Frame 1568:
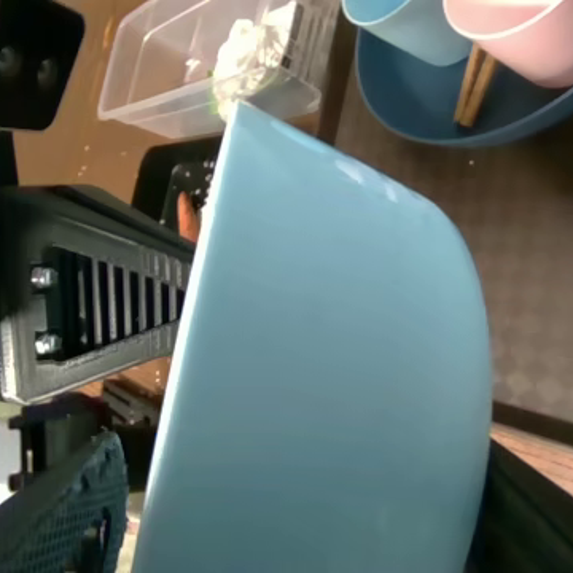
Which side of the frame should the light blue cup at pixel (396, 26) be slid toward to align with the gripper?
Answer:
left
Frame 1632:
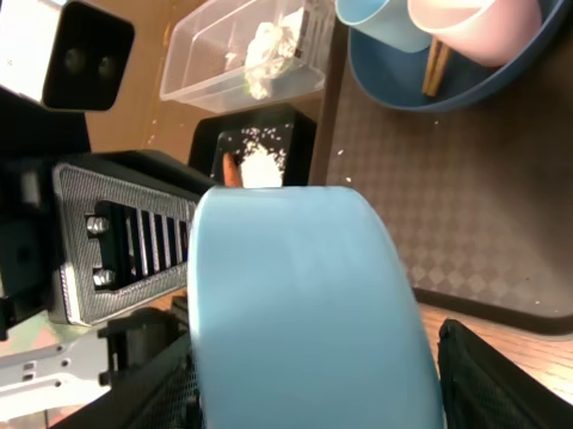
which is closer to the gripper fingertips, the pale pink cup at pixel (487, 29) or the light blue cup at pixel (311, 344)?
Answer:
the light blue cup
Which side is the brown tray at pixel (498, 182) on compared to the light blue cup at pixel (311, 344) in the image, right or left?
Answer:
right
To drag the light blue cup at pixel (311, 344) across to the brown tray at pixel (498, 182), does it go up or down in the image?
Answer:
up
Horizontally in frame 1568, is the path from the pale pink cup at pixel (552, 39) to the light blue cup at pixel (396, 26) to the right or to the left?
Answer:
left
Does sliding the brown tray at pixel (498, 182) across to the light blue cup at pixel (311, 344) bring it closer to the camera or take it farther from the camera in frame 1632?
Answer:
closer
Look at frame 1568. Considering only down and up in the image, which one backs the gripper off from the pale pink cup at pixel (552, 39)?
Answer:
down
